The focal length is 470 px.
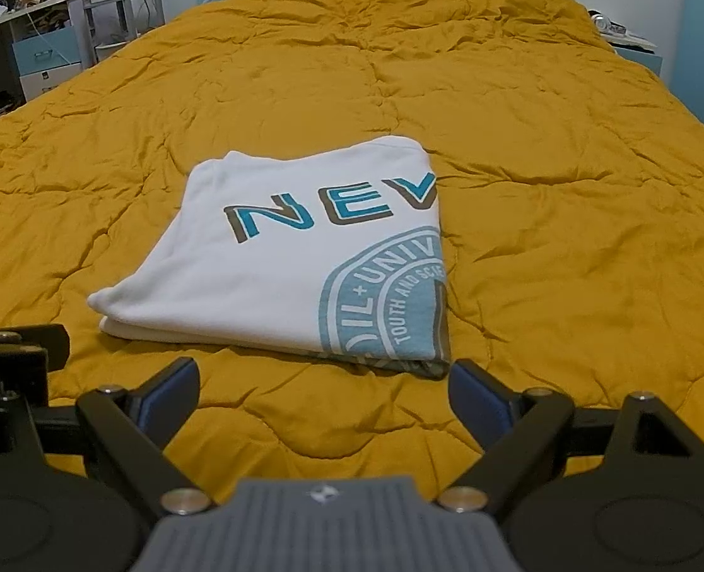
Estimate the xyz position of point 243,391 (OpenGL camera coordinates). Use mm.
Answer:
(-65, -65, -280)

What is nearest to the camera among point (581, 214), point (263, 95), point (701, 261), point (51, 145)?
point (701, 261)

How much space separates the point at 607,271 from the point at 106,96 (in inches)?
38.16

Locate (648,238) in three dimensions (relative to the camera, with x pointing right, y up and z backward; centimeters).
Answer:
(29.1, 4.2, -39.8)

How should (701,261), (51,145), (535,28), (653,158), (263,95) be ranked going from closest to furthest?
1. (701,261)
2. (653,158)
3. (51,145)
4. (263,95)
5. (535,28)

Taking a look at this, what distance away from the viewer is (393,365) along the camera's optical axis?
1.005 feet

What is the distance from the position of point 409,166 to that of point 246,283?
0.768 feet

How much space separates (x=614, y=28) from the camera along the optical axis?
59.12 inches

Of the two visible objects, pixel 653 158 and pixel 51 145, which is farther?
pixel 51 145

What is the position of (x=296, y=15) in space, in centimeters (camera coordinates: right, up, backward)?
(-16.8, 84.6, -131.0)

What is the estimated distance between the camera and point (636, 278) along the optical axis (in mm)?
353

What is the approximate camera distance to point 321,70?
0.901m

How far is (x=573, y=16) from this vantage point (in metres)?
1.361

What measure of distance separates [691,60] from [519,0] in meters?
1.090

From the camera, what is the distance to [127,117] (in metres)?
0.718

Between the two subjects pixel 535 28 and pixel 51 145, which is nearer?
pixel 51 145

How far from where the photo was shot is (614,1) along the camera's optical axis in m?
1.643

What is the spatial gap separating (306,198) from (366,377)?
8.32 inches

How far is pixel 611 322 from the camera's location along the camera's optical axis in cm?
31.4

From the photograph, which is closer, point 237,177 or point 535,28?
point 237,177

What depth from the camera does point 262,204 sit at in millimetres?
439

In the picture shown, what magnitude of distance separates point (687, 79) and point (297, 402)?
7.890 feet

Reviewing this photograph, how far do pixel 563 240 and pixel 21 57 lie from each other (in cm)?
245.2
